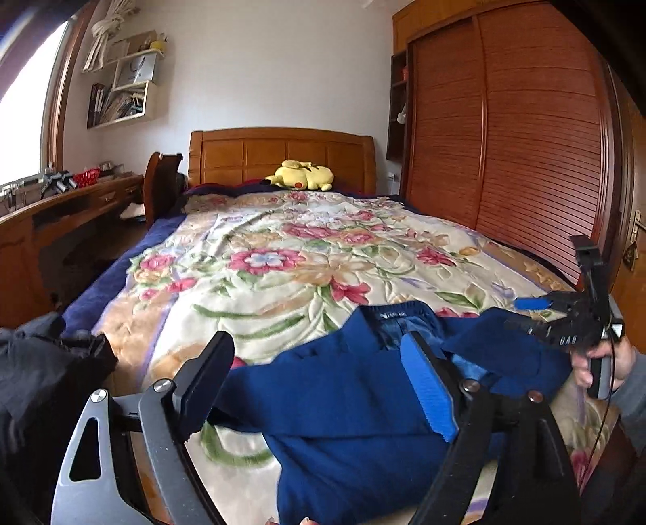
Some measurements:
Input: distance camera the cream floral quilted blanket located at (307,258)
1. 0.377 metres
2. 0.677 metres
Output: 2
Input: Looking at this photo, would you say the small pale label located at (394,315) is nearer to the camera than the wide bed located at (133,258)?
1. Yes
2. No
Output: 1
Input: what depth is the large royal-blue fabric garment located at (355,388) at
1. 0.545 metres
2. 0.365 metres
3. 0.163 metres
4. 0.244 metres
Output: 4
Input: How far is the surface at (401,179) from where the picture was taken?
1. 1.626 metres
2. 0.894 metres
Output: 1
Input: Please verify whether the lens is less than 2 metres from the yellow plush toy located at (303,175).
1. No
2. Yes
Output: 2
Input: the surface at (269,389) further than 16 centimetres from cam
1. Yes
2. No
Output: 1
